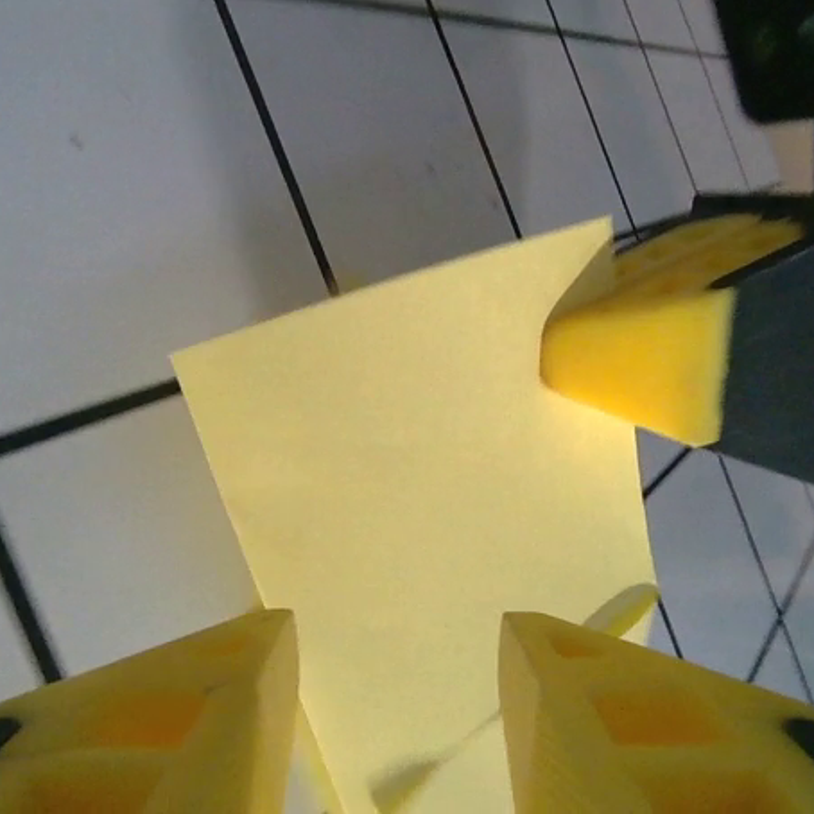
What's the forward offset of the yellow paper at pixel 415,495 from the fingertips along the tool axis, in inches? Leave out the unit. 2.1
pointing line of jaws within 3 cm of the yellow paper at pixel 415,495 Yes.
